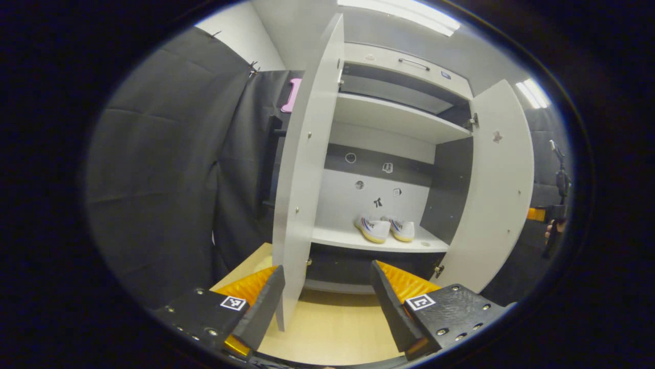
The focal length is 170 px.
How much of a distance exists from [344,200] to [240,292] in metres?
0.69

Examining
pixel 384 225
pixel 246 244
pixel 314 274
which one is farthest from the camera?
pixel 246 244

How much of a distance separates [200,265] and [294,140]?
1.09 meters

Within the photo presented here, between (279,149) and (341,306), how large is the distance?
0.99 meters

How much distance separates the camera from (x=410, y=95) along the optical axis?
1.778 feet

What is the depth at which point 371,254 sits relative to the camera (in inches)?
32.58

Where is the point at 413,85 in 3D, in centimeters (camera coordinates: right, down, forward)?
(33.7, -44.6, 45.5)

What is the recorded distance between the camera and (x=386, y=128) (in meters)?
0.66

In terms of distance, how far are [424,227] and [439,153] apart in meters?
0.42

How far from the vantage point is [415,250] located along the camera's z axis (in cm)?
44.9

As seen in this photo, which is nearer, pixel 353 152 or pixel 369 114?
pixel 369 114

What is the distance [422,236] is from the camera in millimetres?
561

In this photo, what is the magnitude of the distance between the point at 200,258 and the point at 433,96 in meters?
1.55

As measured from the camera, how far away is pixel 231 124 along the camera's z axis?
876mm

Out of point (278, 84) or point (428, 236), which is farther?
point (278, 84)

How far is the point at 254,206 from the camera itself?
91.4 cm

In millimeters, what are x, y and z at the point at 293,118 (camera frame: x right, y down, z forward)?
(-35, -80, 154)

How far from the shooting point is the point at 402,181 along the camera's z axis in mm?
721

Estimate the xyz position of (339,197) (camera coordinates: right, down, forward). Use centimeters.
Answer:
(5.3, 5.9, 75.3)

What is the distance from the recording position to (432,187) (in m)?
0.68

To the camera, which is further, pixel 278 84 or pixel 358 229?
pixel 278 84

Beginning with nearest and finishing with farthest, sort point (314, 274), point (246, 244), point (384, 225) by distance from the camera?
point (384, 225) < point (314, 274) < point (246, 244)

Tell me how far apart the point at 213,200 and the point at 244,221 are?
25.1 centimetres
